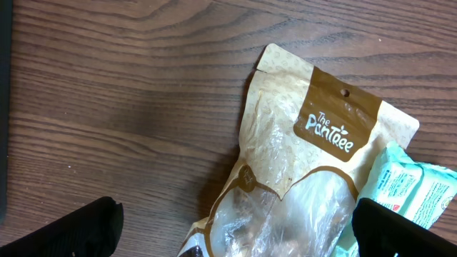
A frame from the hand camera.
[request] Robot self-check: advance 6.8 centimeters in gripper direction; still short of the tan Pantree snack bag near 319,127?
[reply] yes
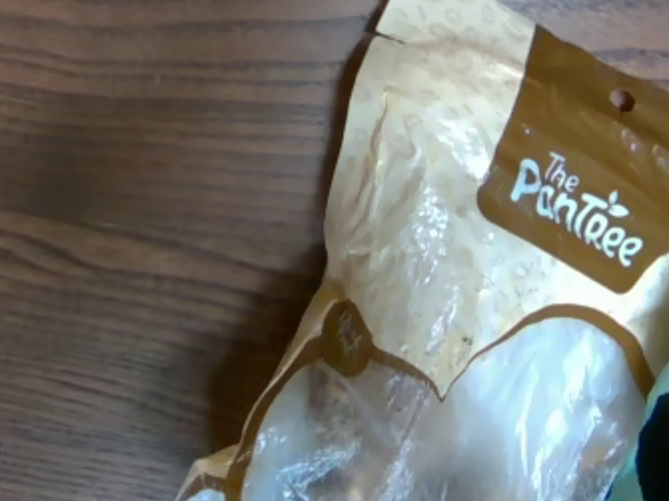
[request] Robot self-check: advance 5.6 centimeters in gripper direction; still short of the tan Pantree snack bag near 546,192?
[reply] yes
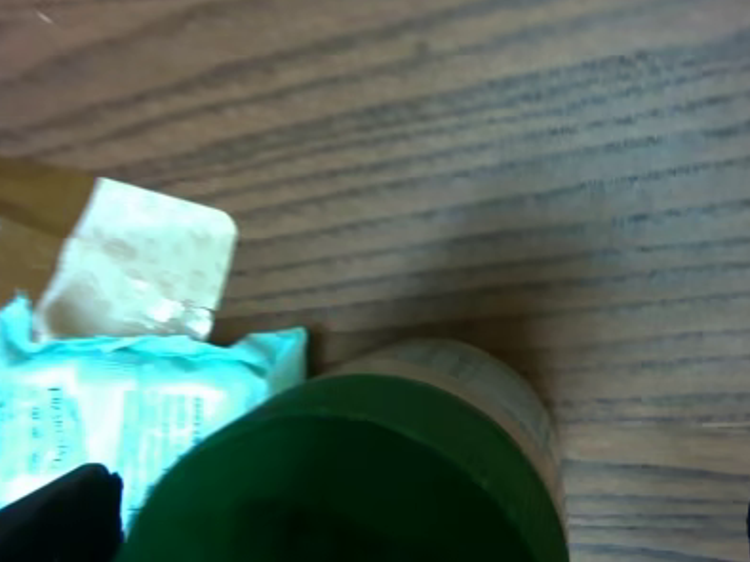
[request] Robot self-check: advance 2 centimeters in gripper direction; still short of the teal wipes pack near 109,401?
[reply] yes
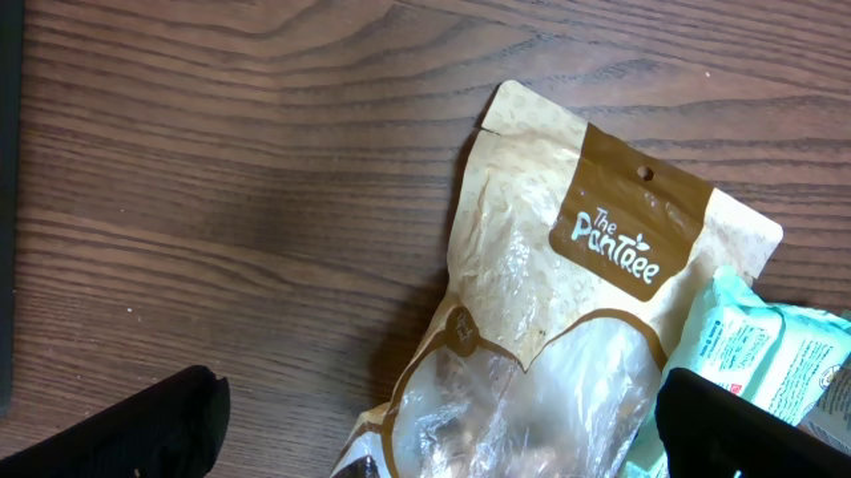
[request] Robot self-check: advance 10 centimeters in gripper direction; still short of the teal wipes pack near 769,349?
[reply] no
